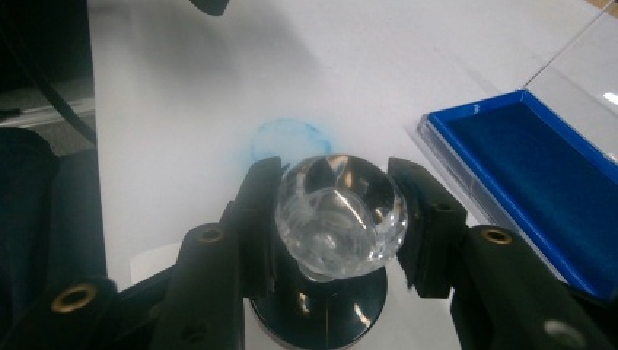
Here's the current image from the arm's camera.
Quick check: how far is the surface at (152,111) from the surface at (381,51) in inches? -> 7.1
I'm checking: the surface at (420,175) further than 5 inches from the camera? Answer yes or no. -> No
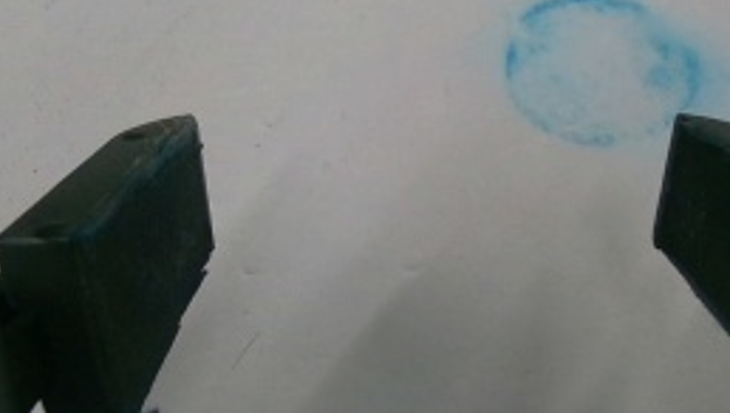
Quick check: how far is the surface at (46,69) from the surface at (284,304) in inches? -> 4.3
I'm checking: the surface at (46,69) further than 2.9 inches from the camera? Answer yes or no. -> Yes
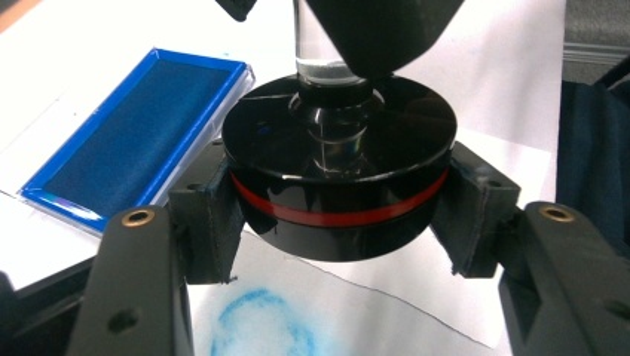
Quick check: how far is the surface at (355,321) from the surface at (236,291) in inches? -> 2.2
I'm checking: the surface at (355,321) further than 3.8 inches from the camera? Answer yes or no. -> Yes
